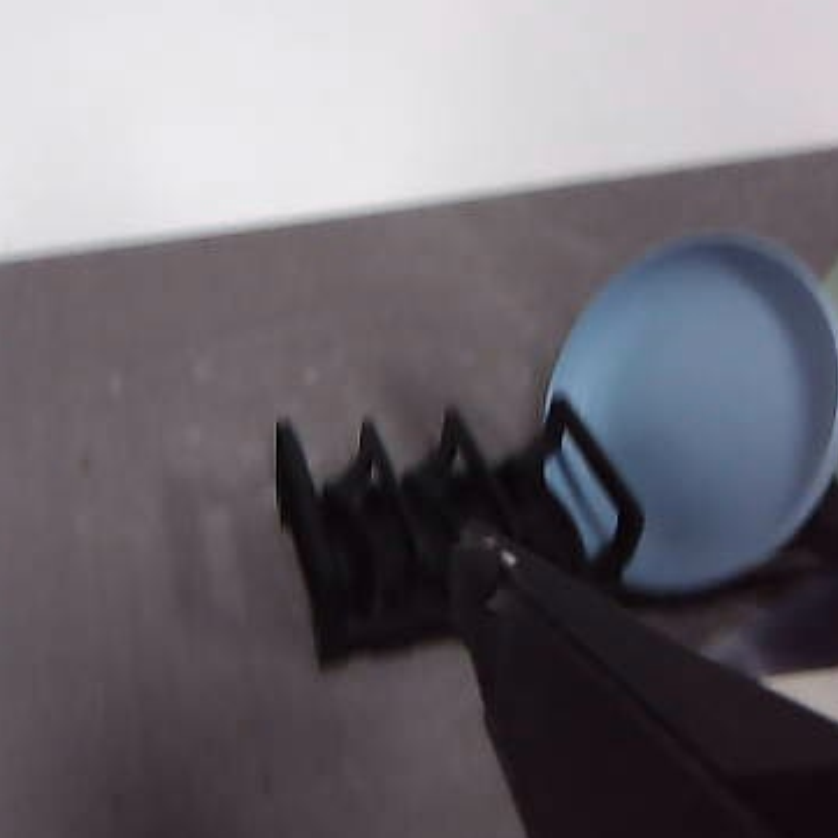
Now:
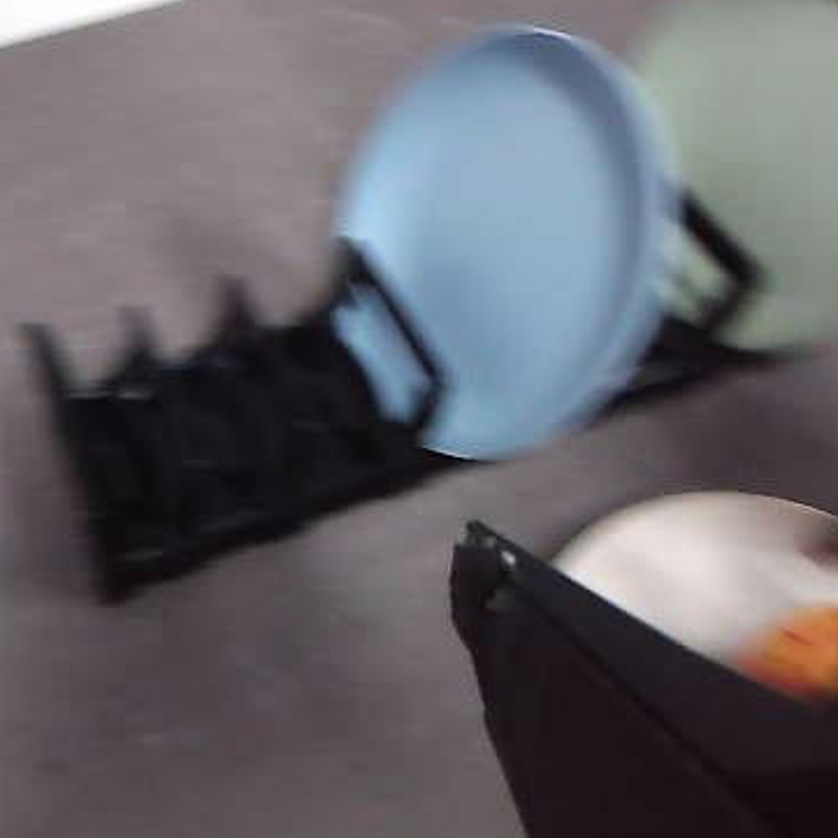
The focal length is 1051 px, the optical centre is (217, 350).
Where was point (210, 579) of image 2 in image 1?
[411, 661]
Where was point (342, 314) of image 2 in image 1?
[544, 463]
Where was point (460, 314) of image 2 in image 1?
[652, 470]
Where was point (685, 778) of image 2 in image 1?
on the gripper
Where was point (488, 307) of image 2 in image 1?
[679, 464]
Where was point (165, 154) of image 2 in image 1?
[387, 323]
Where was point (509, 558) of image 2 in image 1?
on the gripper
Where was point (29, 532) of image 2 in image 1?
[256, 600]
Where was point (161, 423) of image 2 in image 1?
[378, 526]
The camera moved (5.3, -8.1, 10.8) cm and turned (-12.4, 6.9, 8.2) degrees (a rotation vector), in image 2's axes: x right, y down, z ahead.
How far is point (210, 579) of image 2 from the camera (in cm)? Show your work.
Match in image 1: (411, 661)
Lens distortion: small
Without the rotation = (411, 661) rotated by (12.4, -6.9, -8.2) degrees = (302, 402)
Disparity in y = 402 - 579 = -177 px
Pixels from centre = 402 - 350 = 52 px
Depth = (focal length × move down - pixels from centre × move ahead) / disparity = (1051 × (-8.1) - 52 × 10.8) / (-177) = (-8513.1 - 561.6) / (-177) = -9074.7 / (-177) = 51.3 cm
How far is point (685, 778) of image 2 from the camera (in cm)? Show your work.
Match in image 1: it moves with the camera, so can't triangulate
Depth by eye ≈ 8.2 cm
